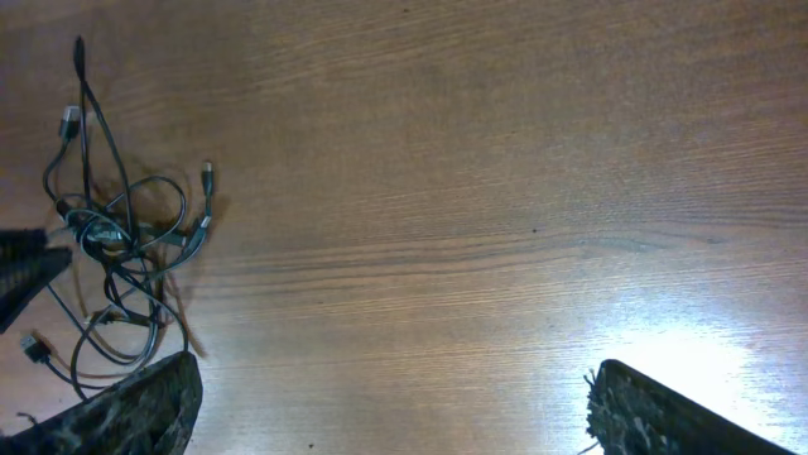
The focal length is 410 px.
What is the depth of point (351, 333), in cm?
36.2
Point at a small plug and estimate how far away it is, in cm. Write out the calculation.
Position in the image: (38, 351)
Opposite edges: (23, 337), (47, 360)
Size in pixels = sqrt((47 - 23)**2 + (360 - 337)**2) = 33 px
True size ~ 3.4 cm
Distance from the camera = focal length * true size / size in pixels = 410 * 3.4 / 33 = 42.2 cm
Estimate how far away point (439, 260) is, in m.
0.341
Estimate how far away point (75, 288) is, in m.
0.399
